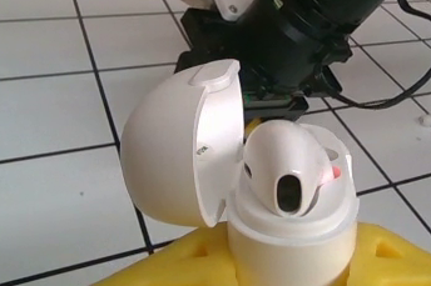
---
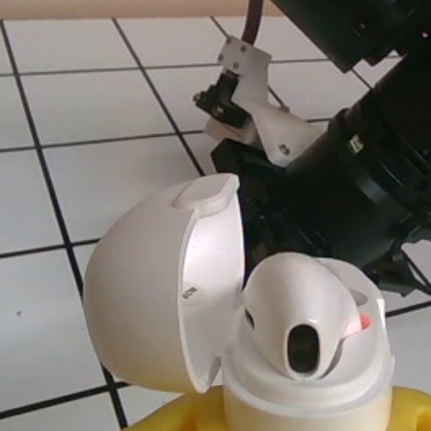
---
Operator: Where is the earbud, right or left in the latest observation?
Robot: Right.
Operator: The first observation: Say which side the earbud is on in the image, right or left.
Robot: Right.
